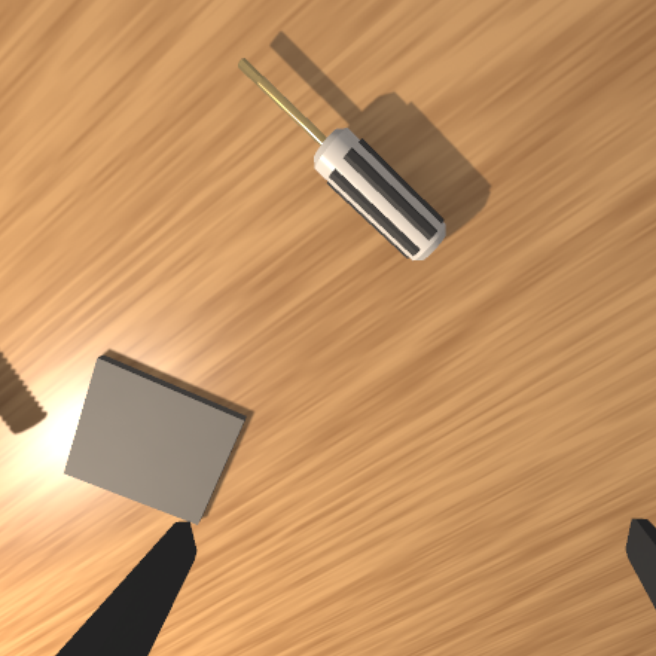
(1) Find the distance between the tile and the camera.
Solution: Around 252 mm.
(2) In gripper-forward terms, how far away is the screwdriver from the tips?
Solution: Around 118 mm.
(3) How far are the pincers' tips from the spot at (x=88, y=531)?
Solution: Around 273 mm.
